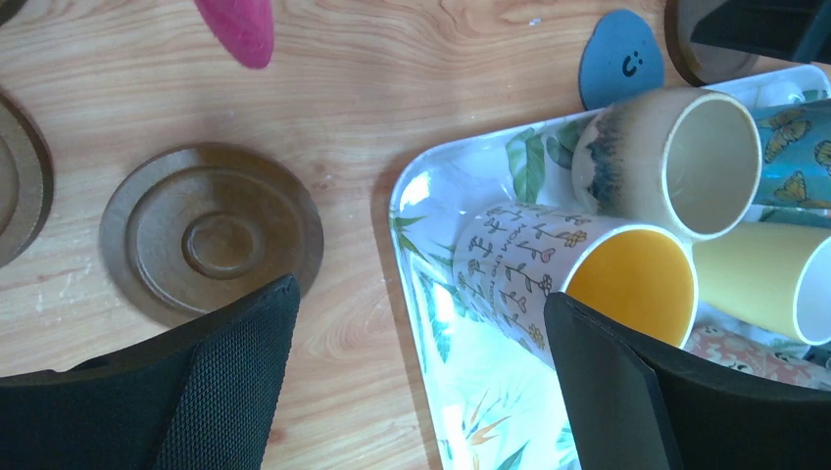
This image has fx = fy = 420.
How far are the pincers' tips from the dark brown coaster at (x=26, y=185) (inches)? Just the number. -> 8.0
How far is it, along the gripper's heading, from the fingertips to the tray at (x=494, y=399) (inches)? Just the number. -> 1.4
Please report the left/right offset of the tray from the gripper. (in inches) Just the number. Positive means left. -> -2.2
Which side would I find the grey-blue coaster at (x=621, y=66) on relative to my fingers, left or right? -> right
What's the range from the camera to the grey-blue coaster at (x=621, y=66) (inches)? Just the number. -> 12.7
